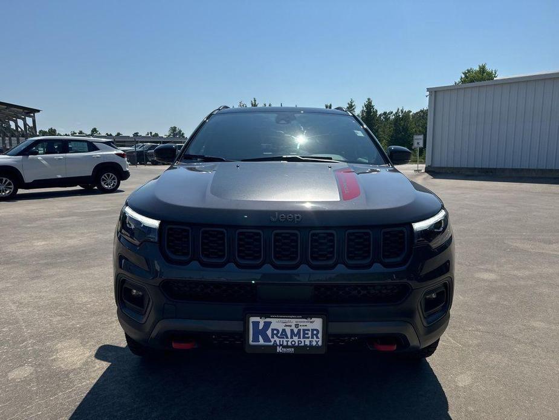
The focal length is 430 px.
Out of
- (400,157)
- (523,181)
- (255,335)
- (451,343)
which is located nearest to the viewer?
(255,335)

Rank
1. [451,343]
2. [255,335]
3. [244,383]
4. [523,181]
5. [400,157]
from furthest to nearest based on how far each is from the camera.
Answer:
1. [523,181]
2. [400,157]
3. [451,343]
4. [244,383]
5. [255,335]

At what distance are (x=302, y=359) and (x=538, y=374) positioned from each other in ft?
4.58

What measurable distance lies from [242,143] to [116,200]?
8777 millimetres

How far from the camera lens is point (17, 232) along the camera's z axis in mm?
6945

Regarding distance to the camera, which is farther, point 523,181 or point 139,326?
point 523,181

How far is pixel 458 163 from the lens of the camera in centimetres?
2022

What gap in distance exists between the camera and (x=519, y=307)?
3.63 metres

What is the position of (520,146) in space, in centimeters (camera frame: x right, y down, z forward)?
(1035, -272, 1842)

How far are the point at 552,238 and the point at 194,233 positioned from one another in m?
6.30

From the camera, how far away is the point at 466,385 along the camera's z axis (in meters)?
2.42

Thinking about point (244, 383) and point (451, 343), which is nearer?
point (244, 383)

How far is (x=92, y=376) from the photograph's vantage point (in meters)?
2.48

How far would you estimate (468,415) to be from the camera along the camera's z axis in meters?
2.13

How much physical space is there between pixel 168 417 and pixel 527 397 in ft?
6.19

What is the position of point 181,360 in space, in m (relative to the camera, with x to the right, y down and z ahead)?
(-0.61, 0.94, 2.68)

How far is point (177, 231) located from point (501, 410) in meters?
1.85

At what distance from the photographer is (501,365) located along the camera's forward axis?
2.64m

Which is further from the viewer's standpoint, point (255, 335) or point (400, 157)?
point (400, 157)

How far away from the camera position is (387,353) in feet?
6.86

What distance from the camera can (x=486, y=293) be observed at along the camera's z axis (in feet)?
13.1

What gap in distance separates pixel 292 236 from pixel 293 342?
0.48 meters

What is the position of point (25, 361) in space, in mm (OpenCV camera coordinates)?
(-1572, 935, 2645)
